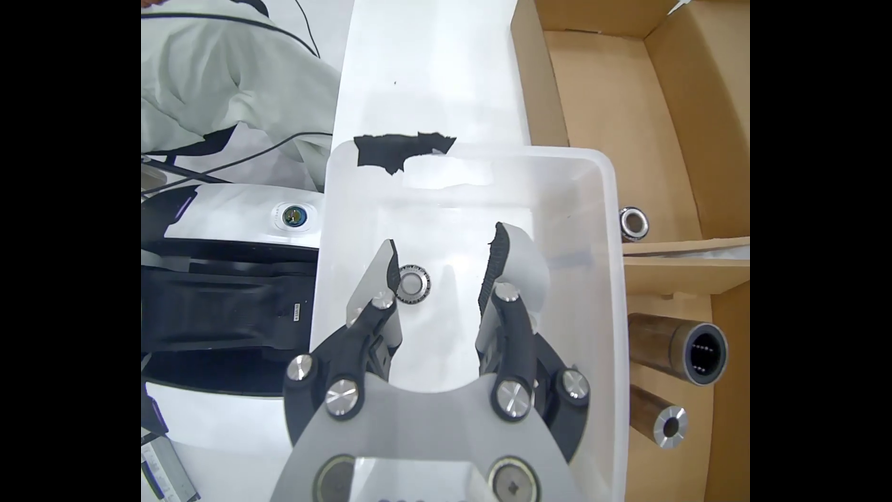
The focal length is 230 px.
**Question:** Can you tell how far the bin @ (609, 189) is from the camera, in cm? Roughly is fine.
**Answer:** 15 cm

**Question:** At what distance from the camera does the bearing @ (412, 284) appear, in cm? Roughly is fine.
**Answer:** 22 cm

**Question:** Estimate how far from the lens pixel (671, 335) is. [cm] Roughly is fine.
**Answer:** 17 cm

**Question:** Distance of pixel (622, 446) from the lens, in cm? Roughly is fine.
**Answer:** 12 cm

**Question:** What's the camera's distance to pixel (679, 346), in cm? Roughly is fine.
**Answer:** 16 cm

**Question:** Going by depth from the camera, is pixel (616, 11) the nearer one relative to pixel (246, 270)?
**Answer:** yes

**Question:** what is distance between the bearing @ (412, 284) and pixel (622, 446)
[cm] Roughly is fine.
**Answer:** 19 cm

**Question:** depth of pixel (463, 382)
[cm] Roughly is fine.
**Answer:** 22 cm

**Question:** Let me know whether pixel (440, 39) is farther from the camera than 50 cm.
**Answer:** no

